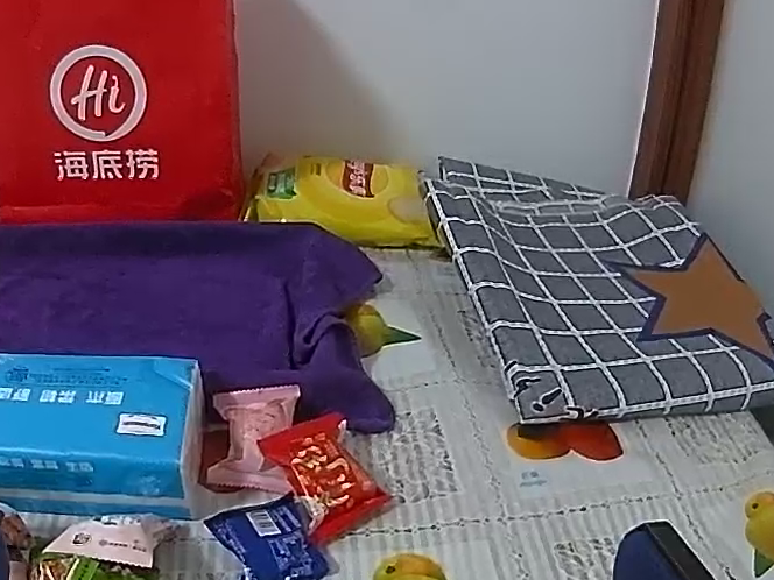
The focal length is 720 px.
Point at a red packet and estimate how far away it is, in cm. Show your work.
Pixel: (307, 450)
Endpoints: (296, 424), (354, 525)
Size in pixels = √((354 - 296)² + (525 - 424)²) = 116 px
Physical size ≈ 6.9 cm
Distance = focal length × physical size / size in pixels = 720 × 6.9 / 116 = 42.8 cm
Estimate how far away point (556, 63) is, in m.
0.693
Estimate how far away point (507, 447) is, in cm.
44.4
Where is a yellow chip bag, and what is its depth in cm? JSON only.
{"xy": [365, 203], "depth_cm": 64.9}
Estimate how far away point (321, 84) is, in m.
0.693
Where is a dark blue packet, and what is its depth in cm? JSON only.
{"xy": [268, 538], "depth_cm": 37.1}
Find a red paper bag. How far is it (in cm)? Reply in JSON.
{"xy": [99, 50], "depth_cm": 53.2}
